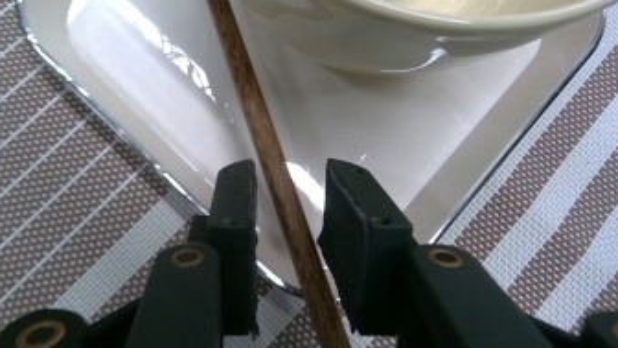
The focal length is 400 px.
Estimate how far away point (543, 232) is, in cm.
13.3
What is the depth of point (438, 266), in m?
0.068
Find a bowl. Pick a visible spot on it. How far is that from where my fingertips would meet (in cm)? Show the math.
Where the fingertips would meet: pixel (286, 201), depth ~ 11.2 cm
Bowl: pixel (475, 0), depth ~ 12.9 cm
Ahead = object depth - fingertip depth = 12.9 - 11.2 = 1.7 cm
Right of the fingertips ~ 6.3 cm
Down from the fingertips ~ -6.4 cm
Straight-line distance = sqrt(ahead**2 + right**2 + down**2) = sqrt(1.7**2 + 6.3**2 + (-6.4)**2) = 9.1 cm
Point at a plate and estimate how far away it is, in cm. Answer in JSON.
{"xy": [427, 126], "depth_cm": 13.7}
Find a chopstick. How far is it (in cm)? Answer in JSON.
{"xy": [324, 315], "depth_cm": 9.0}
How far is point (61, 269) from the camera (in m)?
0.125
